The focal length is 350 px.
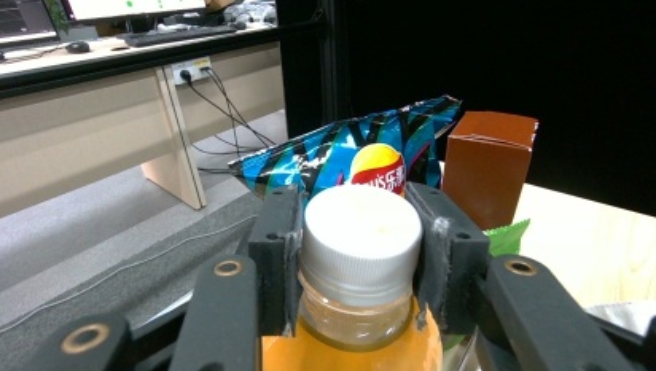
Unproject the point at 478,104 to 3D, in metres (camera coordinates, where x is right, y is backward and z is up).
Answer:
(0.489, -1.128, 0.264)

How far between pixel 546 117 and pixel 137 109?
1389 mm

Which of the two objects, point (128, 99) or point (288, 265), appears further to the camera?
point (128, 99)

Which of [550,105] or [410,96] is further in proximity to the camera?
[410,96]

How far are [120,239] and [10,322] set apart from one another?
1.444 feet

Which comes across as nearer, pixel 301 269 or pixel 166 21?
pixel 301 269

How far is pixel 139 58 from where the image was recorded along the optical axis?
808 millimetres

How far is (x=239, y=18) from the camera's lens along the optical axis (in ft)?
5.488

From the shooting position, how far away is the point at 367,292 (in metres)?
0.078

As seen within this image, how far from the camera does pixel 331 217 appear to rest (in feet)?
0.280

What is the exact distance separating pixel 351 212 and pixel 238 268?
32 millimetres

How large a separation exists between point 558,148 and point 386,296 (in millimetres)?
1176

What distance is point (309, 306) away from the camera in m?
0.085

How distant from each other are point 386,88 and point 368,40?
18.3cm

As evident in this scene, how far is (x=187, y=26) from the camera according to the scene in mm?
1633

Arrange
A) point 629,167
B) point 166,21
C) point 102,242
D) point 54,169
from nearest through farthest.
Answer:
point 629,167 < point 54,169 < point 102,242 < point 166,21

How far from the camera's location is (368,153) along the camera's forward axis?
0.238 m

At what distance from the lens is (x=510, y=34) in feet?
3.277

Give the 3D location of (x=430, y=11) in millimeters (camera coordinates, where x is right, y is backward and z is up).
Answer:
(327, -1104, 554)

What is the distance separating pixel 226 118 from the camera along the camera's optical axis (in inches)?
62.07

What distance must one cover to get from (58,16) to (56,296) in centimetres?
104.9

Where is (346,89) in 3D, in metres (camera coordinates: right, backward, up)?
(0.073, -1.393, 0.383)

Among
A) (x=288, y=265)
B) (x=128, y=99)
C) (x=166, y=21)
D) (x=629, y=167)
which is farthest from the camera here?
(x=166, y=21)
